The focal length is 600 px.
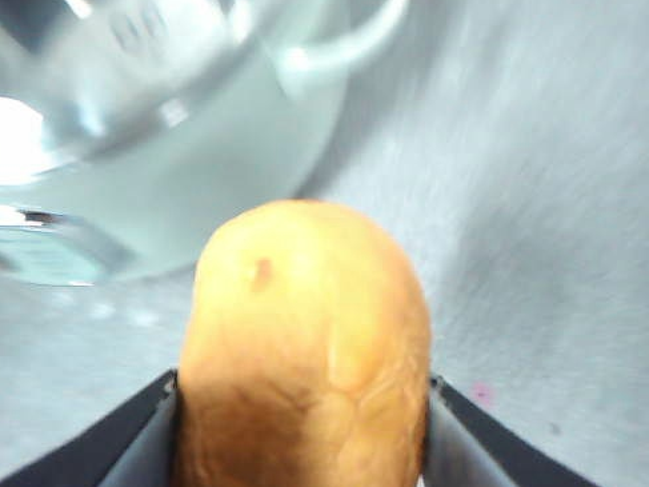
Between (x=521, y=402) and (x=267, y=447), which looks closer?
(x=267, y=447)

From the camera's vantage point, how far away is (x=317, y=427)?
9.5 cm

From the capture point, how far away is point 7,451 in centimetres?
30.3

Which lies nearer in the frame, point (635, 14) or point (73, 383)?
point (73, 383)

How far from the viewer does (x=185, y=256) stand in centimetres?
28.0

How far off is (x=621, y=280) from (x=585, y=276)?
0.02m

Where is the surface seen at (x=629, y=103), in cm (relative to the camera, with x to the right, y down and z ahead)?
(16.0, -7.3, 32.6)

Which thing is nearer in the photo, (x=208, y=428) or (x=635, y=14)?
(x=208, y=428)

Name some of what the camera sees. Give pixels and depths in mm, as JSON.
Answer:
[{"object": "potato", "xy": [300, 391], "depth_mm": 95}]

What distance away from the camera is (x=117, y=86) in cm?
33.6

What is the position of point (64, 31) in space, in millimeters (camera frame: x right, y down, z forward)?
(-145, -118, 339)

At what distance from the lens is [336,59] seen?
215 millimetres

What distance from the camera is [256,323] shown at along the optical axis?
10.0 centimetres

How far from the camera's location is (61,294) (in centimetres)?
32.5

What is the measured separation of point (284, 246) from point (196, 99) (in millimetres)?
110

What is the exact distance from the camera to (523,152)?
0.32m

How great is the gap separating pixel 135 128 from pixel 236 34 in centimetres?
4.5

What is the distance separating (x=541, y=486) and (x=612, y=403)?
0.23 metres
